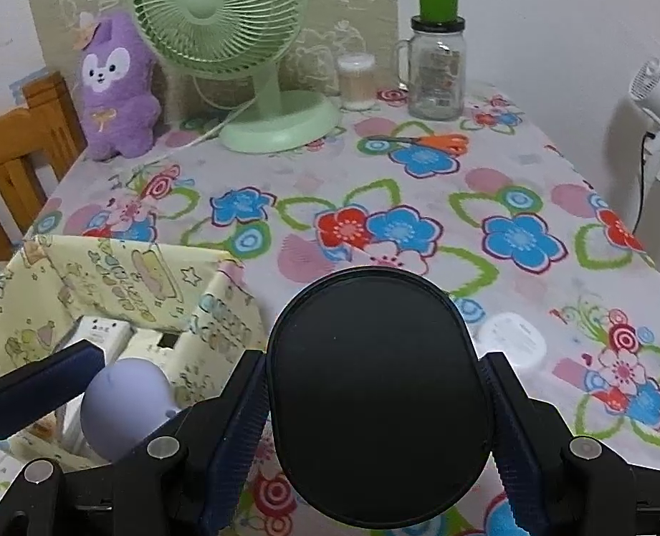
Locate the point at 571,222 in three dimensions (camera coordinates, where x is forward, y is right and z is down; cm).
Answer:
(38.9, 23.8, -4.4)

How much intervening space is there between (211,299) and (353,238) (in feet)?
0.655

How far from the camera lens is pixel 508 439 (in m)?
0.086

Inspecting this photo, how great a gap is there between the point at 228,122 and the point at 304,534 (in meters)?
0.528

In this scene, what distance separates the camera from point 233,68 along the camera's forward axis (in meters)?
0.468

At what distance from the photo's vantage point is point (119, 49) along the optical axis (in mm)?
535

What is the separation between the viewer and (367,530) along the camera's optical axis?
22.1 centimetres

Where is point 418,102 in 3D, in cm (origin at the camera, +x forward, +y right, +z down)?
(56.1, 11.7, -22.5)

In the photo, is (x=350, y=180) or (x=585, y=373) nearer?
(x=585, y=373)

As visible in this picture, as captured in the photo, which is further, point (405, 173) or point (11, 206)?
point (11, 206)

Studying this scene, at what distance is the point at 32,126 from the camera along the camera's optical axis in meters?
0.610

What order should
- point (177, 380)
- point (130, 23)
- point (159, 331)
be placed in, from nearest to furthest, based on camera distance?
point (177, 380) < point (159, 331) < point (130, 23)

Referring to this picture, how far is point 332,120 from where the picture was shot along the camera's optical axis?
0.585 m

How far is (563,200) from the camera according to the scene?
417 mm

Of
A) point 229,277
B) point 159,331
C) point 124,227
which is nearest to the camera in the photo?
point 229,277

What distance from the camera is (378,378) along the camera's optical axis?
0.361ft

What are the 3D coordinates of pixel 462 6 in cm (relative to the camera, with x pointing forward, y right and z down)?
(58.5, 20.1, -41.4)

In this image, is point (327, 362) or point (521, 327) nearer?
point (327, 362)

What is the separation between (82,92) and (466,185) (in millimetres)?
565

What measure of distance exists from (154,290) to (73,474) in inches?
9.14

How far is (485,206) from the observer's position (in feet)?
1.381

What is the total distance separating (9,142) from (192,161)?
415 mm

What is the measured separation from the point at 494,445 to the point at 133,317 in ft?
0.979
